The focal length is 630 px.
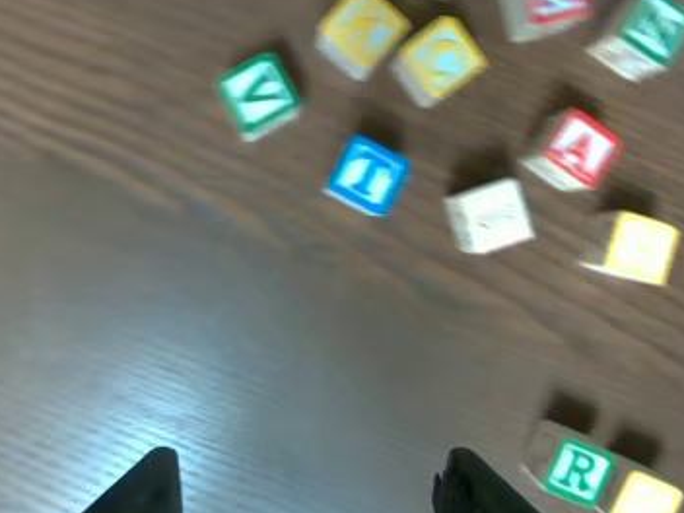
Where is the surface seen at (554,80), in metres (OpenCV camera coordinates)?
(0.112, -0.094, 0.343)

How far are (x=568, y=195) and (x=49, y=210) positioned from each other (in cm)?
27.5

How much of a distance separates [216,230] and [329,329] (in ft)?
0.261

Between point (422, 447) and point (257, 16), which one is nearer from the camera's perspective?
point (257, 16)

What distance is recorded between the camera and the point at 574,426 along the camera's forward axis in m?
0.355

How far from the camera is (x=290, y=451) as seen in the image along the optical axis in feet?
1.117

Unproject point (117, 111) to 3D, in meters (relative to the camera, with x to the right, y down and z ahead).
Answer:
(-0.117, -0.075, 0.322)

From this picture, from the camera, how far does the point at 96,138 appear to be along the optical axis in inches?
12.65

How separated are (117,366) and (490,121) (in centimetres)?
23.7

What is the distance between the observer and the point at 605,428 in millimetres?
357

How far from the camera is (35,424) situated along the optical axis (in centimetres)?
32.6

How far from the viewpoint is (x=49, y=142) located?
319 millimetres

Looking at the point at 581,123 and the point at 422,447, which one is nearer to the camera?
the point at 581,123

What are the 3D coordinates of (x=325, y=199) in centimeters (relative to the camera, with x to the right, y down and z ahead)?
(-0.9, -3.0, 33.5)

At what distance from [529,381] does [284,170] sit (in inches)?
6.92

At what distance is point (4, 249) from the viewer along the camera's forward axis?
0.320m

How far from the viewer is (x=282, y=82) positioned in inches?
11.79

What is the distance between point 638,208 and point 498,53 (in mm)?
113

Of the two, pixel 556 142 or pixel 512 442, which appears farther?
pixel 512 442

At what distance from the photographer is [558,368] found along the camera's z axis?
352 millimetres
